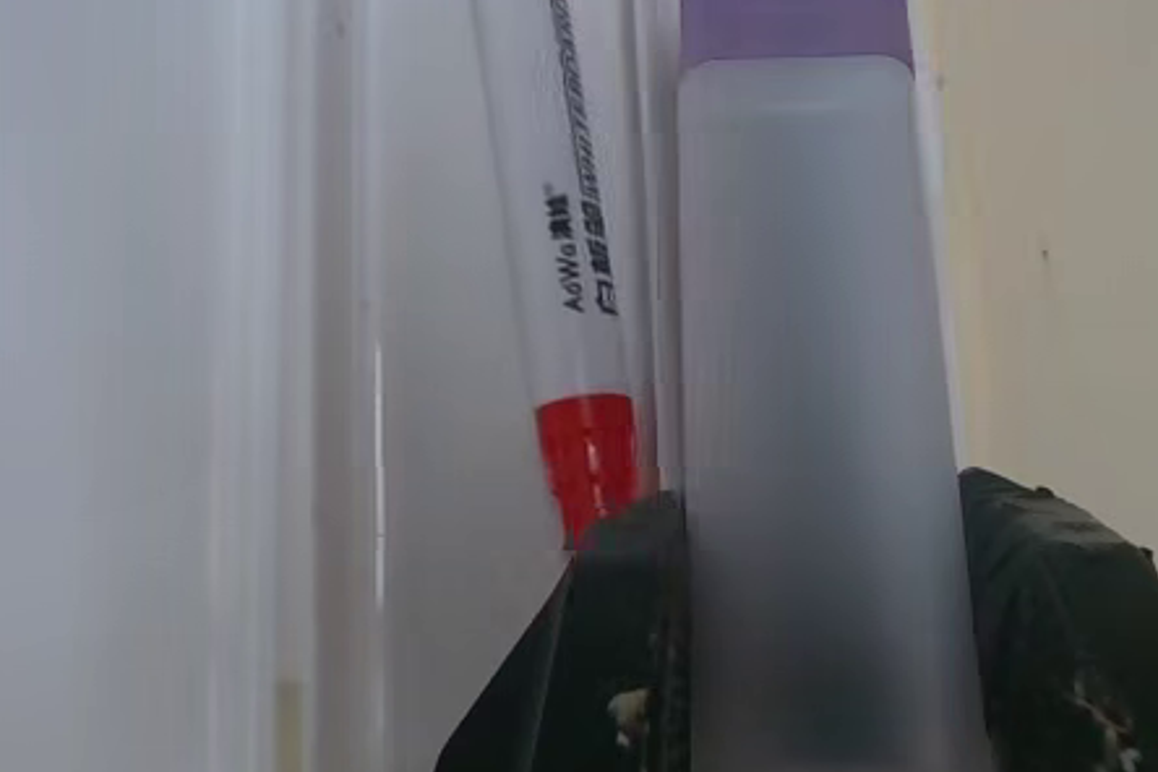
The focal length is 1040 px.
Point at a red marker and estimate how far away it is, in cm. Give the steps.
Location: (569, 293)
Endpoints: (499, 174), (594, 160)
Apparent size = √((594 - 499)² + (174 - 160)²) = 96 px
Actual size ≈ 1.4 cm
Depth = focal length × actual size / apparent size = 1040 × 1.4 / 96 = 15.2 cm
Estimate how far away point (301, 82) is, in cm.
15.3
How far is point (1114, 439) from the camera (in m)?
0.155
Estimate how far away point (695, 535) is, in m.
0.089
